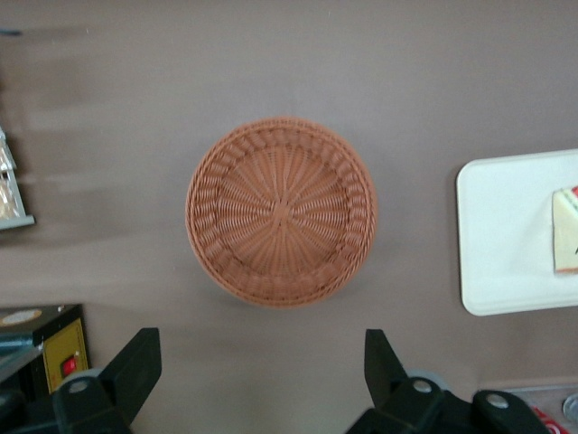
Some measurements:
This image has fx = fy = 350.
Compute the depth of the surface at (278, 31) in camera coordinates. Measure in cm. Approximately 55 cm
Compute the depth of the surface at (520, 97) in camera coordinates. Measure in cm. Approximately 57 cm
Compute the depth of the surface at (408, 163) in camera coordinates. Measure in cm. Approximately 58 cm
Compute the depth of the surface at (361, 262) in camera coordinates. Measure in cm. Approximately 54 cm
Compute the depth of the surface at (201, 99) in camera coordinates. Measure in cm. Approximately 57 cm
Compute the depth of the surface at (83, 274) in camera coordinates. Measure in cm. Approximately 60 cm
